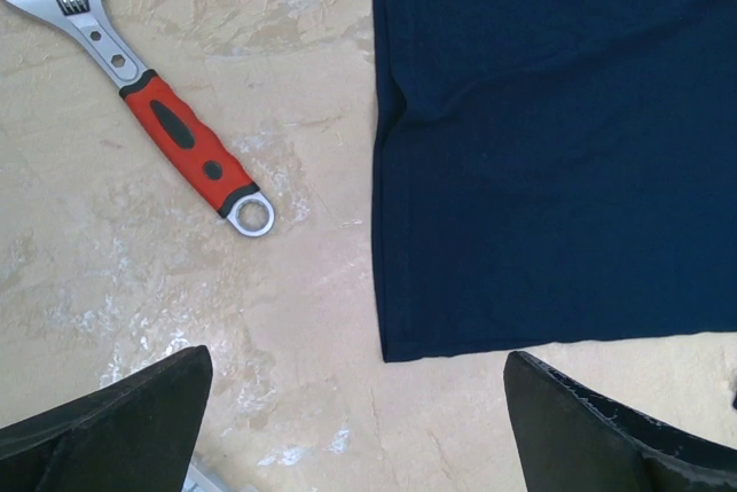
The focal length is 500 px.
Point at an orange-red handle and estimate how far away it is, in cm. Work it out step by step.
Location: (211, 169)
Edge pixels: (137, 81), (237, 200)
Span in the image = √((237 - 137)² + (200 - 81)²) = 155 px
True span ≈ 10.3 cm
Depth = focal length × true span / span in the image = 500 × 10.3 / 155 = 33.2 cm
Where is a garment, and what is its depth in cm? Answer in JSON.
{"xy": [619, 138], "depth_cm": 41.6}
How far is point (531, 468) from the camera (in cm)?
12.3
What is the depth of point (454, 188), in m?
0.387
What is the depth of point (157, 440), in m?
0.112
